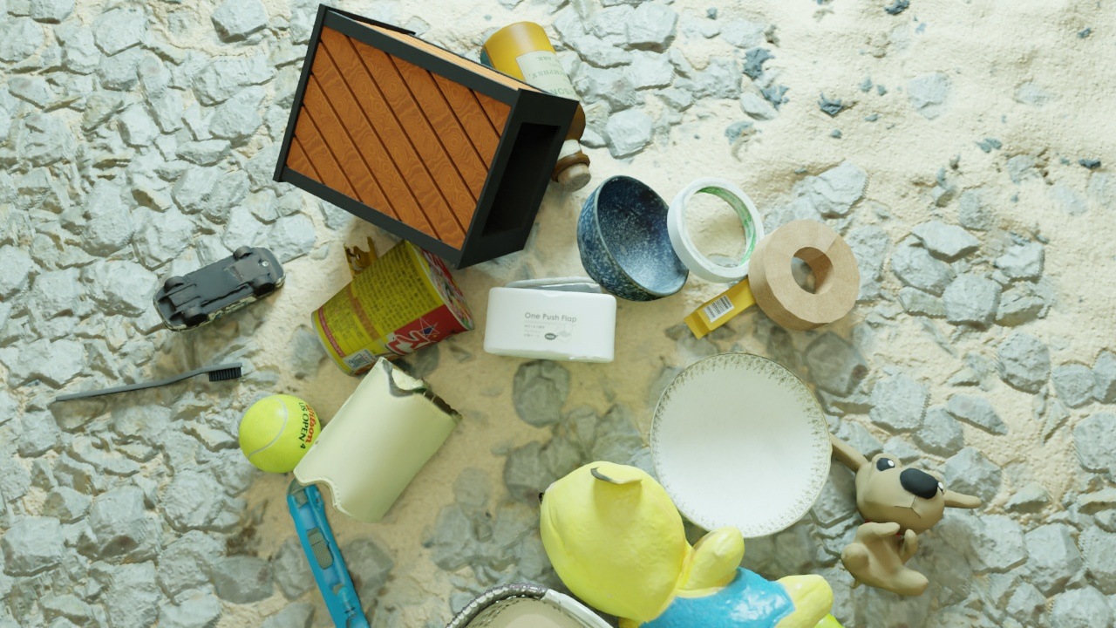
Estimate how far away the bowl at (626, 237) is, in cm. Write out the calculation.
Edge pixels: (632, 177), (632, 300)
True size ≈ 10.8 cm
Size in pixels = 300 - 177 = 123 px
Focal length ≈ 800 px
Distance = focal length * true size / size in pixels = 800 * 10.8 / 123 = 70.2 cm
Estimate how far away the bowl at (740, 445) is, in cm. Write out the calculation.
Edge pixels: (747, 353), (748, 538)
True size ≈ 15.3 cm
Size in pixels = sqrt((748 - 747)^2 + (538 - 353)^2) = 185 px
Distance = focal length * true size / size in pixels = 800 * 15.3 / 185 = 66.2 cm
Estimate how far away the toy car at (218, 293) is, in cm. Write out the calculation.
Edge pixels: (158, 313), (278, 261)
True size ≈ 11.8 cm
Size in pixels = sqrt((278 - 158)^2 + (313 - 261)^2) = 131 px
Distance = focal length * true size / size in pixels = 800 * 11.8 / 131 = 72.1 cm
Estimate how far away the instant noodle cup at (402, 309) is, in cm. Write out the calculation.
Edge pixels: (315, 328), (451, 275)
True size ≈ 12.6 cm
Size in pixels = sqrt((451 - 315)^2 + (328 - 275)^2) = 146 px
Distance = focal length * true size / size in pixels = 800 * 12.6 / 146 = 69.0 cm
